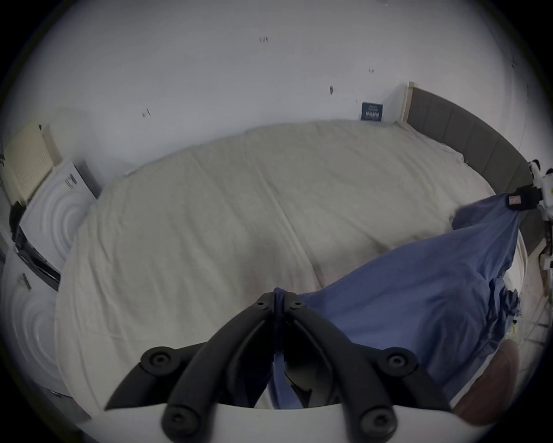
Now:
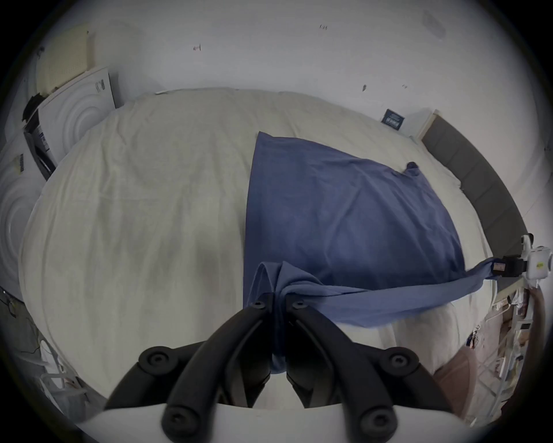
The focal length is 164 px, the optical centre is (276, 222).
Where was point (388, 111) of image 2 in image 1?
[364, 104]
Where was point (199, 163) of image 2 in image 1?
[180, 287]
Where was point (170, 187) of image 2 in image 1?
[164, 324]
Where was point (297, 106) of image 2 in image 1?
[268, 145]
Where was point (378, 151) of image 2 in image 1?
[373, 170]
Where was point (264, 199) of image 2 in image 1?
hidden
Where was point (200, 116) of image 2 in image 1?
[167, 205]
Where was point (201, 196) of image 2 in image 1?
[195, 333]
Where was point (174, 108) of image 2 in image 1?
[142, 196]
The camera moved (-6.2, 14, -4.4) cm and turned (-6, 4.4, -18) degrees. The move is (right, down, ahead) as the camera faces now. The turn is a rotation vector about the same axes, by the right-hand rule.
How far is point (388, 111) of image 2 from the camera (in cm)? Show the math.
In image 1: (364, 104)
Lens distortion: too large to triangulate
Depth by eye ~ 76.8 cm
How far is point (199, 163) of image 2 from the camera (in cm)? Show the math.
In image 1: (180, 287)
Lens distortion: too large to triangulate
Depth by eye ~ 27.6 cm
